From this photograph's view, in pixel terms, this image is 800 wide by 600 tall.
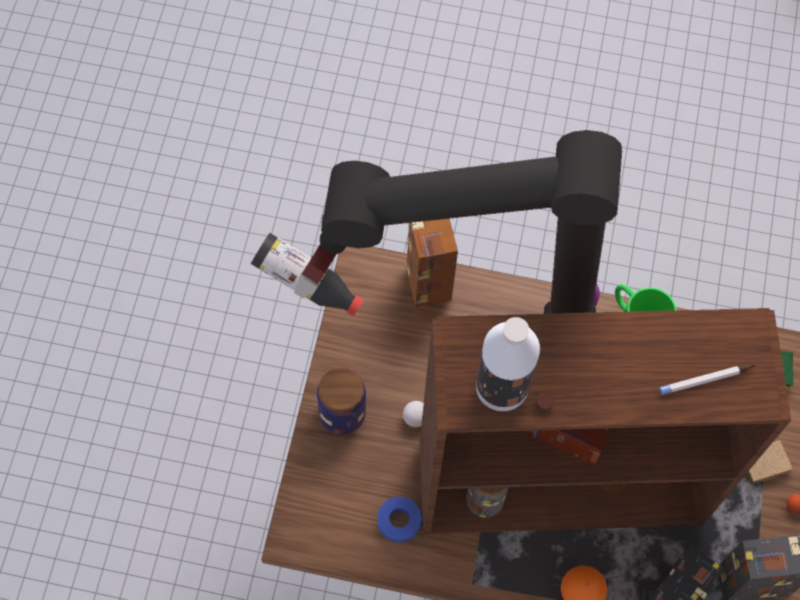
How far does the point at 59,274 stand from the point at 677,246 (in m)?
1.470

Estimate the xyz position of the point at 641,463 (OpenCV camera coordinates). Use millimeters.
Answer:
(346, 234, 2037)

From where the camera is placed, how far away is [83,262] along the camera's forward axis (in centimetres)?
335.9

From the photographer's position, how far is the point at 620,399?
5.922 feet

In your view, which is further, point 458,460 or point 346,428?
point 346,428

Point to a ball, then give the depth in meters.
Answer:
(413, 413), 2.298 meters

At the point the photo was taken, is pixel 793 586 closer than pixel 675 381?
No

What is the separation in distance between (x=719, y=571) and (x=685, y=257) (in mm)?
1345

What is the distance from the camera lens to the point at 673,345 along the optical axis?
6.025ft

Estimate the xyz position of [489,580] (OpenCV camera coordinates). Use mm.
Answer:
(141, 441, 2233)

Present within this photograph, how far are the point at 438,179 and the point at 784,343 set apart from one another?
2.842 feet

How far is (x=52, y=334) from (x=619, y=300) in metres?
1.475

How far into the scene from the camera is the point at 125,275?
3347mm

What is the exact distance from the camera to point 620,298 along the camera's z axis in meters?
2.392

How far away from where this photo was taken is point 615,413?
1797mm

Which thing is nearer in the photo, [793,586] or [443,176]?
[443,176]

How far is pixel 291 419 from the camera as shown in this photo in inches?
126.48

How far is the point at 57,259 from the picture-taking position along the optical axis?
3.360m
